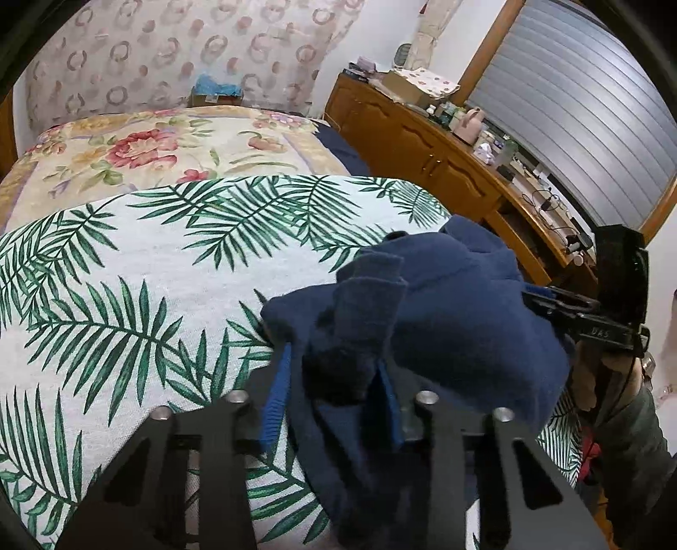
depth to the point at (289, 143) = 32.8 in
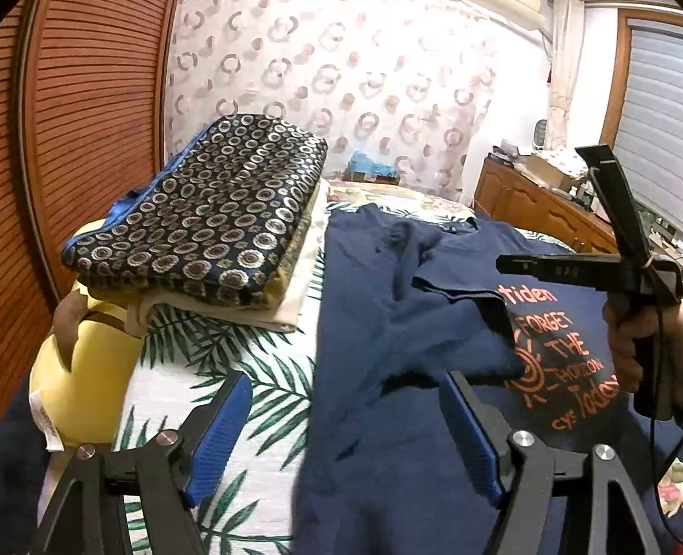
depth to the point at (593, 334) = 10.4 in
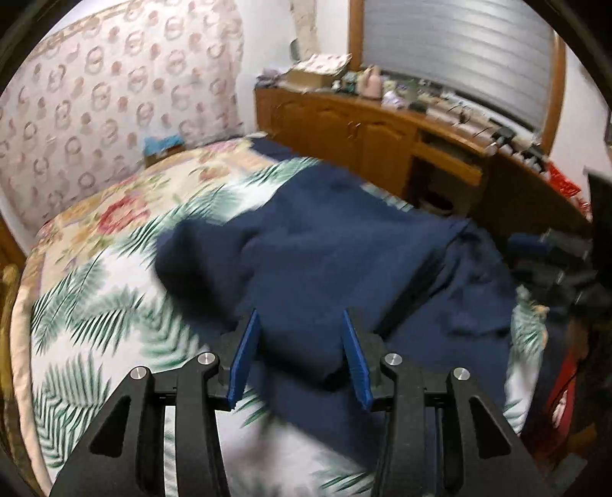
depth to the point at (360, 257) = 6.0 in
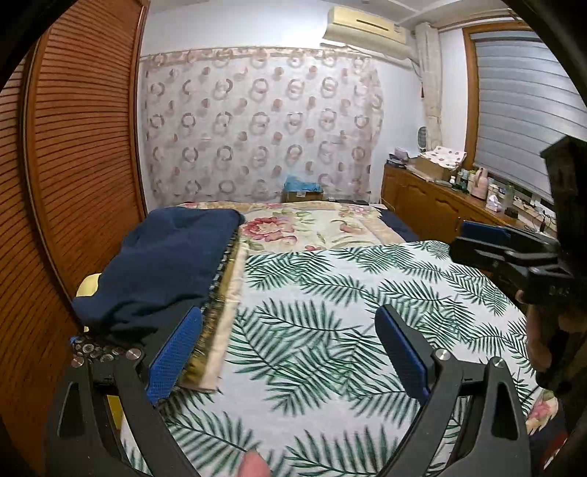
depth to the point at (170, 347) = 3.1 in
